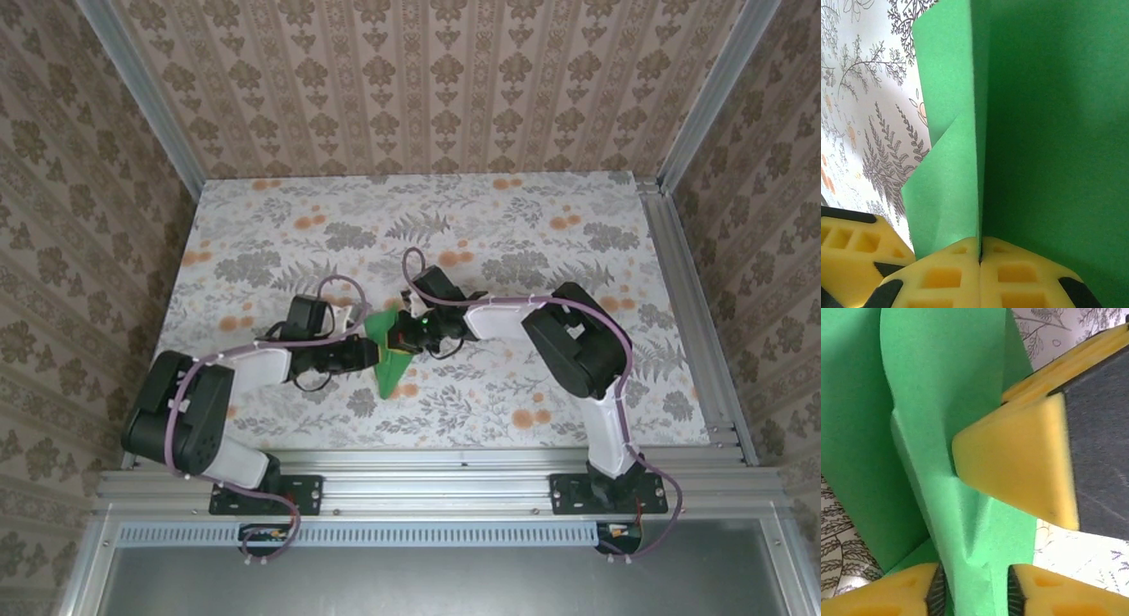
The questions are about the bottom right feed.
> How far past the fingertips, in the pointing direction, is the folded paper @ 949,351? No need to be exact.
4 centimeters
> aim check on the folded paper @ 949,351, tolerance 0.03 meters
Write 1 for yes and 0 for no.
0
